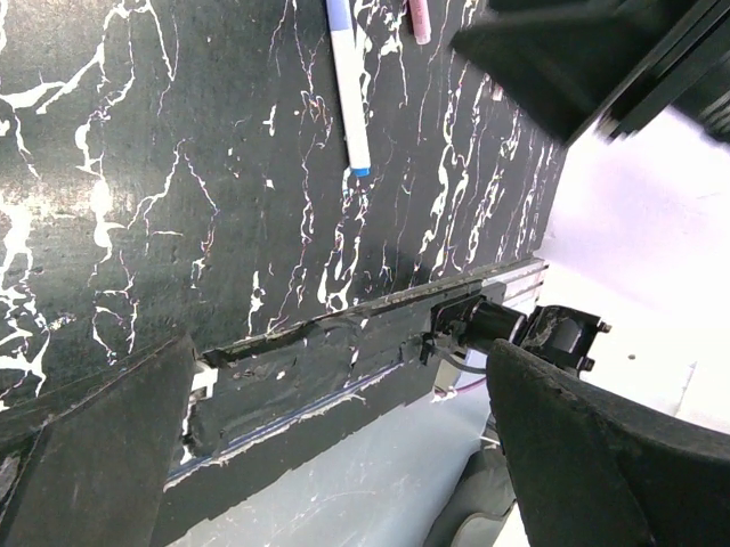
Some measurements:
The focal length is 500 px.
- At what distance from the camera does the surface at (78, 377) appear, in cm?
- I'd say 21.8 cm.
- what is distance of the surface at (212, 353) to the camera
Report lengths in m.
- Looks like 0.286 m.
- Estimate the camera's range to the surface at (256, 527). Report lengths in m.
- Somewhere near 0.379 m.
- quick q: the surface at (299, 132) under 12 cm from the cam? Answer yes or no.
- No
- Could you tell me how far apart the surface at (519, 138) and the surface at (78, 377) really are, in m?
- ~0.507 m
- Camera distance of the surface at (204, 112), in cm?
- Looks like 23.0 cm.
